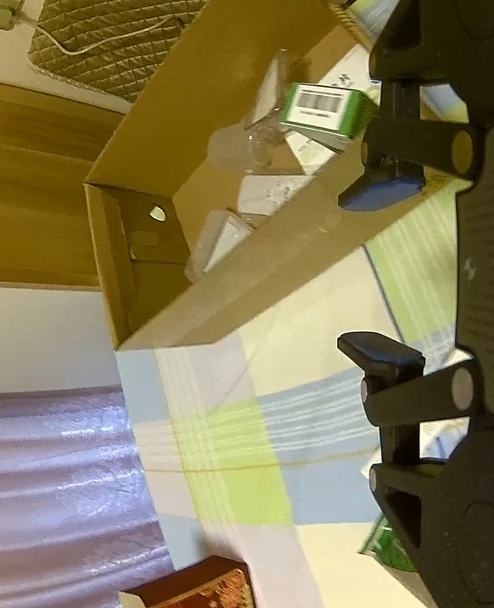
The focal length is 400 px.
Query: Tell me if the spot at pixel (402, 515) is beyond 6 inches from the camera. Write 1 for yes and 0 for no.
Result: 0
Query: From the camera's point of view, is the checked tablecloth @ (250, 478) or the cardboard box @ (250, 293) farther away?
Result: the checked tablecloth
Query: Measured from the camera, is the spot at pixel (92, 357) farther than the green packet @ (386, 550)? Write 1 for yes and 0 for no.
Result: 1
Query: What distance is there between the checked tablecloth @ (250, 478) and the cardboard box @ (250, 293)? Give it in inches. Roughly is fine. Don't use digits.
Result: nine inches
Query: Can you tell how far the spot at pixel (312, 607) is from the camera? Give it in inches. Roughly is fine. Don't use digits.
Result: fourteen inches
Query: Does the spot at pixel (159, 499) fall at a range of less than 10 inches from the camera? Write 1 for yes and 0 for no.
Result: 0
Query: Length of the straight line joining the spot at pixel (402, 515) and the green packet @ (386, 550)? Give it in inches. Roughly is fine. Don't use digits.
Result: eleven inches
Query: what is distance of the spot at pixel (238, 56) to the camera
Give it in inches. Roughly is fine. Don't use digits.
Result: thirteen inches
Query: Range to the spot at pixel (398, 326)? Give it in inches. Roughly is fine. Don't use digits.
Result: twelve inches
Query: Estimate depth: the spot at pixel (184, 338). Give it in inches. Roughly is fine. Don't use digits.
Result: sixteen inches
